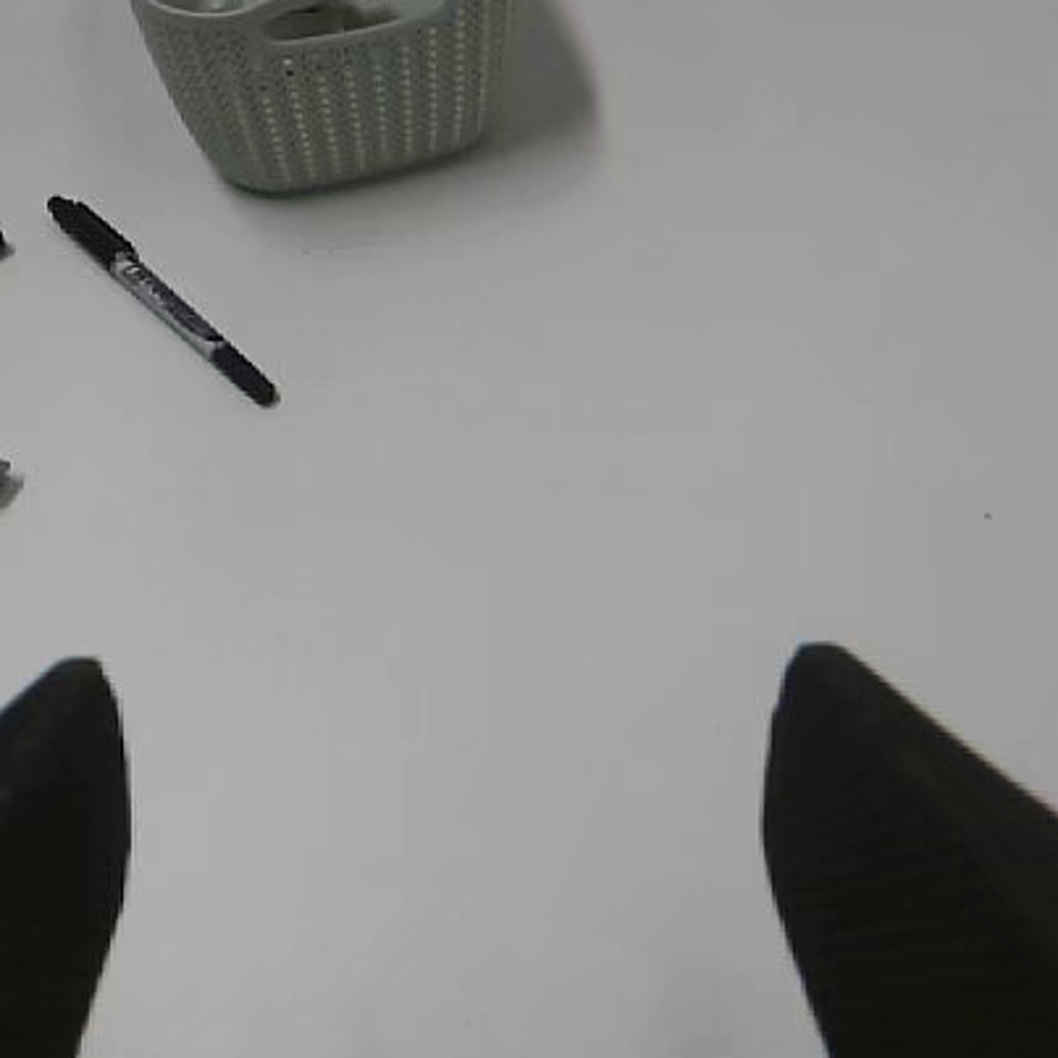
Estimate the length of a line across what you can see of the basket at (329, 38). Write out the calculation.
Physical span ~ 13.2 cm
Edges: (148, 45), (507, 45)
Apparent span = 507 - 148 = 359 px
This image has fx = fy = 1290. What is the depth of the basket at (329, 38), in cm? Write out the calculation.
Depth = focal length * physical span / apparent span = 1290 * 13.2 / 359 = 47.4 cm
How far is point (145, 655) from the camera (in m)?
0.395
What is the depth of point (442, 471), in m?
0.431
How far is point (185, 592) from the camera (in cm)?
40.8
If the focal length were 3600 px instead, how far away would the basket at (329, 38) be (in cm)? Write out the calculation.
Depth = focal length * physical span / apparent span = 3600 * 13.2 / 359 = 132.4 cm
